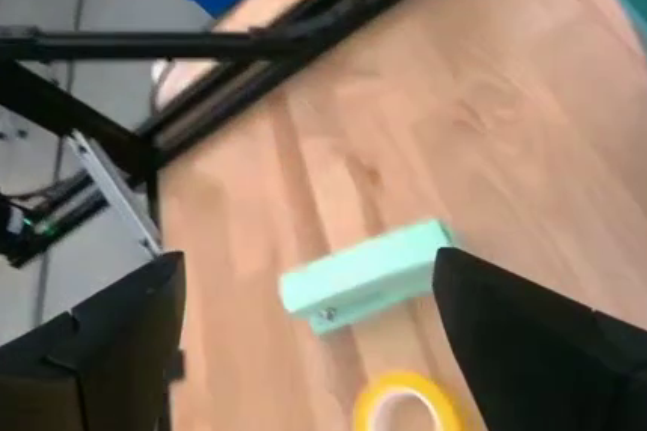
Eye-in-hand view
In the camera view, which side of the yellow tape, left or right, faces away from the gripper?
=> right
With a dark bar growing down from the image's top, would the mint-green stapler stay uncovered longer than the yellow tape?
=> no
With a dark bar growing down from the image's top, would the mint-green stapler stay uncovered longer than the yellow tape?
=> no
